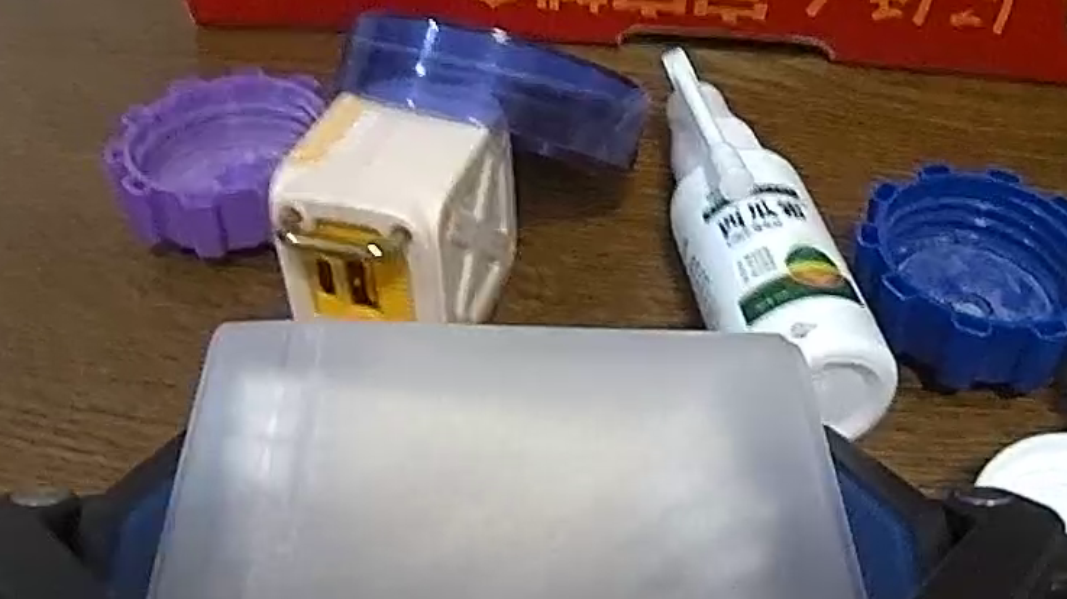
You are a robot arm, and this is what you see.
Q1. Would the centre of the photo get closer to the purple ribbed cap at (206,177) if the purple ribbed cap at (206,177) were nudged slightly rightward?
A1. yes

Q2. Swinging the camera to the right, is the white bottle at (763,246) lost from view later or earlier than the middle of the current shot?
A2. later

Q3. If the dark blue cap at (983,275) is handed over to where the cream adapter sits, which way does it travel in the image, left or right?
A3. left

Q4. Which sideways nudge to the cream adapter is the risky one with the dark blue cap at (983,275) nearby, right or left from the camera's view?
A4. right

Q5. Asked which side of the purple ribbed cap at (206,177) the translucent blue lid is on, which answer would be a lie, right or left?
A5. left

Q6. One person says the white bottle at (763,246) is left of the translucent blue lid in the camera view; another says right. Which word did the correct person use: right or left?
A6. right

